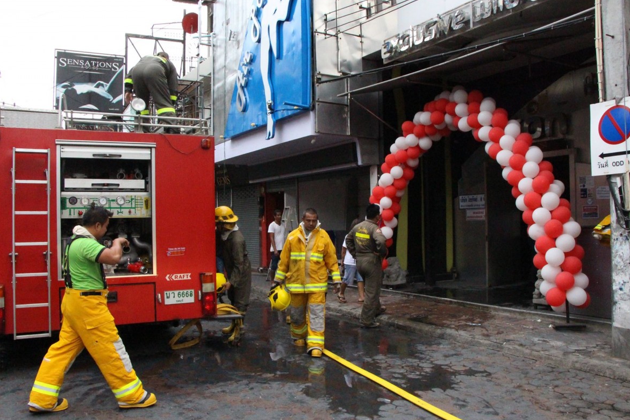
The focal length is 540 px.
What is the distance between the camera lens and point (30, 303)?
5521mm

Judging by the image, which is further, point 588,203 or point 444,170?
point 444,170

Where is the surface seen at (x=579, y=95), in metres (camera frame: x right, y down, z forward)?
(4.34, -1.88, 8.80)

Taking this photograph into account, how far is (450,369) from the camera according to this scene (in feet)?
19.0

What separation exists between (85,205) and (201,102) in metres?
10.3

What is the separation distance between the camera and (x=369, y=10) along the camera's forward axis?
1048 centimetres

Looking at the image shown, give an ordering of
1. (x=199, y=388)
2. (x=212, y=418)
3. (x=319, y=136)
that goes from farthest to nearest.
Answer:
(x=319, y=136) → (x=199, y=388) → (x=212, y=418)

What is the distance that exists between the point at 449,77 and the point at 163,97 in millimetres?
5503

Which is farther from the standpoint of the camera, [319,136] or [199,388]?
[319,136]

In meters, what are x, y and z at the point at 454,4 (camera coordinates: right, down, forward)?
(2.26, -3.32, 8.69)

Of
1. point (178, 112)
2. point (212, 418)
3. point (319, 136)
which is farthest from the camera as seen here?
point (178, 112)

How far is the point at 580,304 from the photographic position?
6662mm

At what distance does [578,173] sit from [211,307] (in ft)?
20.2

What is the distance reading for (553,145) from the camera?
9210 mm

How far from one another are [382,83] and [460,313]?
4.01 metres

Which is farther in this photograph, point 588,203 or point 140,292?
point 588,203

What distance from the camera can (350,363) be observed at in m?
5.97

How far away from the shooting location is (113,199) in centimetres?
614

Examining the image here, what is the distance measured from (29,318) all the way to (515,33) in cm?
741

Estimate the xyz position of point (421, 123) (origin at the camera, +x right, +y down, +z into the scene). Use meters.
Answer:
(1.84, -1.49, 9.23)

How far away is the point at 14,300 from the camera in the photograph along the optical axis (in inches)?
214

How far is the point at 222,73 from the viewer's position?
15.2 m

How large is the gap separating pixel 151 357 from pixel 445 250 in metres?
7.34
